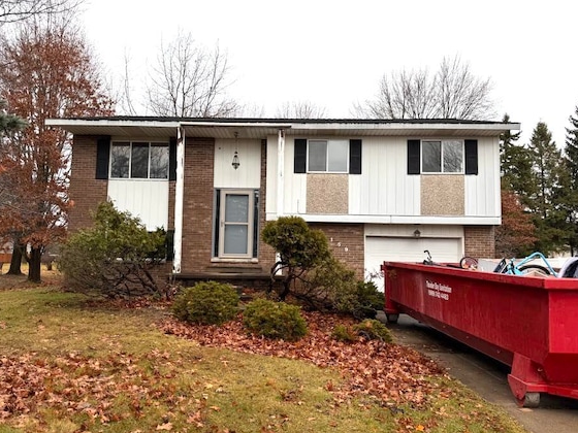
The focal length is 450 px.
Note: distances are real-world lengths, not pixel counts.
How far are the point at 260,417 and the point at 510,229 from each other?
25.5 m

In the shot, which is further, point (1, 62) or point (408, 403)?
point (1, 62)

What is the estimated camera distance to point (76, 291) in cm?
1050

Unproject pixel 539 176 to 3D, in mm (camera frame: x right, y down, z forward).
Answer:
(20924, -3323, 38205)

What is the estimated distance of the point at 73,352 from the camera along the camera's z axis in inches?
231

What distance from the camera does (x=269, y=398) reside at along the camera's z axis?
4608 millimetres

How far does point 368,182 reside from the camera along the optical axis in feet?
42.8

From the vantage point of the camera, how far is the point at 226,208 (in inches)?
520

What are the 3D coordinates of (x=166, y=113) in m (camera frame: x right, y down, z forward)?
(-7.62, -6.39, 27.73)

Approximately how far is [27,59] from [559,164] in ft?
127

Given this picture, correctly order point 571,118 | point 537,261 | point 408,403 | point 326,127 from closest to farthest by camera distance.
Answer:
point 408,403, point 537,261, point 326,127, point 571,118

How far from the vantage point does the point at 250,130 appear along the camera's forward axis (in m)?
12.5

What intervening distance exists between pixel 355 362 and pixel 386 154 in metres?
8.08

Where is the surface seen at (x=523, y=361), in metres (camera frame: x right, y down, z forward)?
(2.49, 1.54, 4.83)

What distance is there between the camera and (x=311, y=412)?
14.2ft

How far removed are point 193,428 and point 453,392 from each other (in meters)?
3.09

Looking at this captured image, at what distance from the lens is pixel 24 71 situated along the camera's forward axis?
14.6 m

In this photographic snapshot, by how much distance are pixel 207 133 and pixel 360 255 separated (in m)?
5.65

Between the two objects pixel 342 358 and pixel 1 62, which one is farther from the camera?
pixel 1 62

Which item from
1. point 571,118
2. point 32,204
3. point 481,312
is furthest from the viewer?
point 571,118

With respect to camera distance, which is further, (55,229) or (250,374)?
(55,229)

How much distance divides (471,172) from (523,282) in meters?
8.95

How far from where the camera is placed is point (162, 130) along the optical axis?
12.8 m
